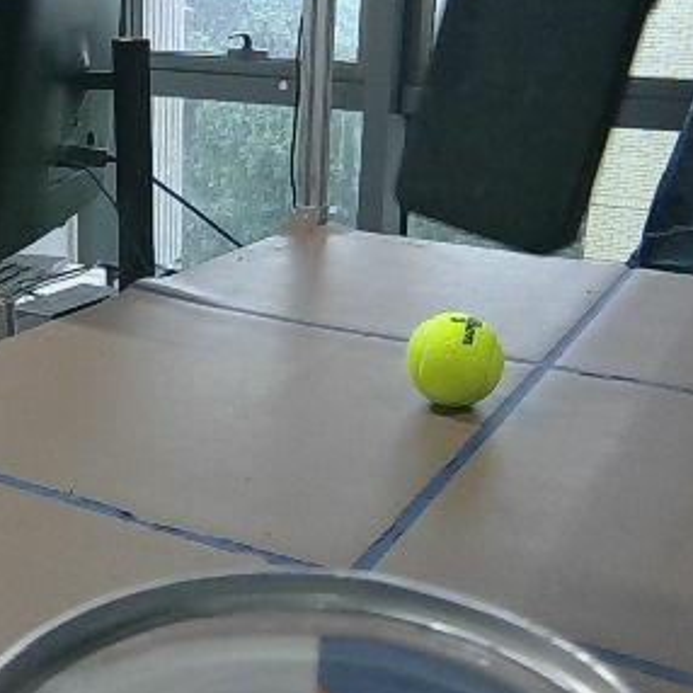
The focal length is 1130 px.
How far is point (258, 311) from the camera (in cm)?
103.8
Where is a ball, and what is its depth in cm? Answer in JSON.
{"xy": [451, 350], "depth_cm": 77.9}
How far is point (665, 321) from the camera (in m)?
1.035
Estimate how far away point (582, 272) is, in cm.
122.0
